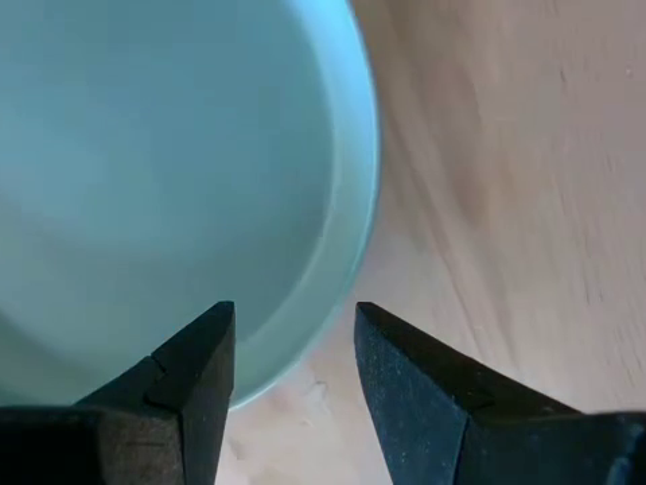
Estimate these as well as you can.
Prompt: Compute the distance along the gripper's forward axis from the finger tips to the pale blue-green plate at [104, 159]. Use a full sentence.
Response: The approach depth from the fingertips to the pale blue-green plate at [104, 159] is about 4.8 cm.

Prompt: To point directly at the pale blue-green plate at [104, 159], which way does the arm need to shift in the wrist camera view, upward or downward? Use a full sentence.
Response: To point right at the pale blue-green plate at [104, 159], the image-frame shift for the gripper is up.

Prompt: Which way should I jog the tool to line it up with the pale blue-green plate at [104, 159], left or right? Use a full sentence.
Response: In this image, the pale blue-green plate at [104, 159] sits on the gripper's left.

